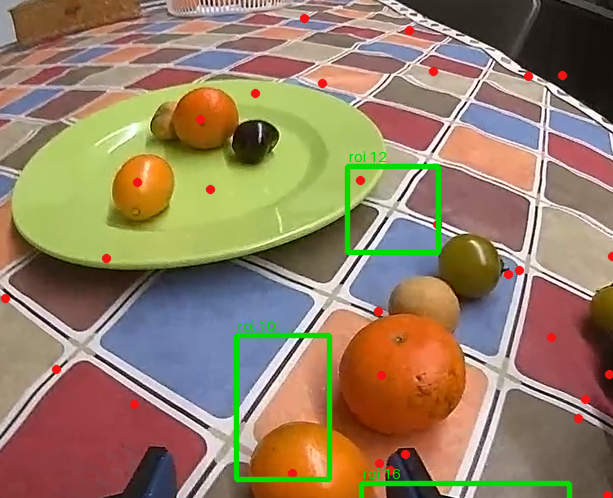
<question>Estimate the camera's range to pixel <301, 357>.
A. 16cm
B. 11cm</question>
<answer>A.</answer>
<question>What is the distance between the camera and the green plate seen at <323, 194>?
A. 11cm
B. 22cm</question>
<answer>B.</answer>
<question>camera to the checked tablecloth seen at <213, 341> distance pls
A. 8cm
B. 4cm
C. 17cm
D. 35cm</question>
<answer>C.</answer>
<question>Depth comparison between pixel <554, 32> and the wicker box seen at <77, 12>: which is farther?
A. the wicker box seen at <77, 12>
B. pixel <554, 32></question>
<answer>B.</answer>
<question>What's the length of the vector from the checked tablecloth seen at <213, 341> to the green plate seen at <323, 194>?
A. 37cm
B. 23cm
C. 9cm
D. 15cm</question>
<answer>C.</answer>
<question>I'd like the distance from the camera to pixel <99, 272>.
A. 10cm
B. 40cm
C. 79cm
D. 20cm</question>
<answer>D.</answer>
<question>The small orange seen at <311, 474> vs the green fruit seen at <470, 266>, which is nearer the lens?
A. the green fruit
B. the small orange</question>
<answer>B.</answer>
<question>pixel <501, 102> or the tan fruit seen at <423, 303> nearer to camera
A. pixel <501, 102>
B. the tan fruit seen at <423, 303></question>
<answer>B.</answer>
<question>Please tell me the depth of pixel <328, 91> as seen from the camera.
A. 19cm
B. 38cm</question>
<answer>B.</answer>
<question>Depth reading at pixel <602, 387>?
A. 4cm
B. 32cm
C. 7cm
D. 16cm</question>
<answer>D.</answer>
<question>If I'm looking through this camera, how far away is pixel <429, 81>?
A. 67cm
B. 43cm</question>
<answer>B.</answer>
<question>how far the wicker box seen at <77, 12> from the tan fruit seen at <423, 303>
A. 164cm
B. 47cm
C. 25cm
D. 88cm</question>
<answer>D.</answer>
